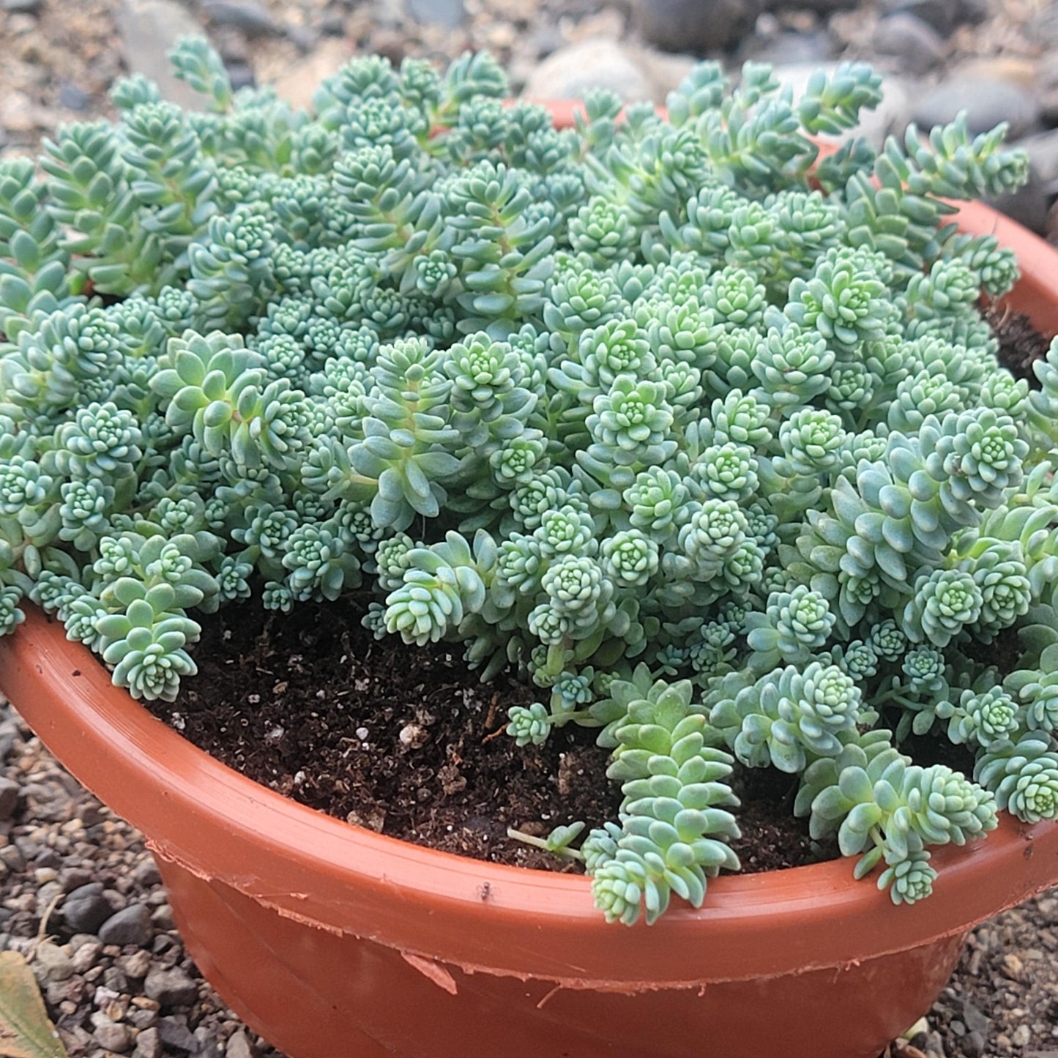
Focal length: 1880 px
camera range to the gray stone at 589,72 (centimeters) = 74.8
